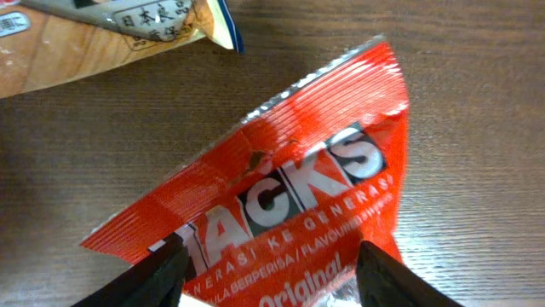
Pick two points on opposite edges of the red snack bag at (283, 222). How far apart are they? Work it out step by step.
Actual size ≈ 5.4 cm
Opposite edges: (229, 135), (324, 287)
Size in the image = √((324 − 229)² + (287 − 135)²) = 179 px
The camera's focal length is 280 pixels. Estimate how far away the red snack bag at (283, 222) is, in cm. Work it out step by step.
Depth = focal length × actual size ÷ size in the image = 280 × 5.4 ÷ 179 = 8.4 cm
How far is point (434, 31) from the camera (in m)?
0.140
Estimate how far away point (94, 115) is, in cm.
12.3
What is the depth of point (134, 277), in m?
0.066
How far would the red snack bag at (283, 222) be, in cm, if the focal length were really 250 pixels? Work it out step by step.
Depth = focal length × actual size ÷ size in the image = 250 × 5.4 ÷ 179 = 7.5 cm
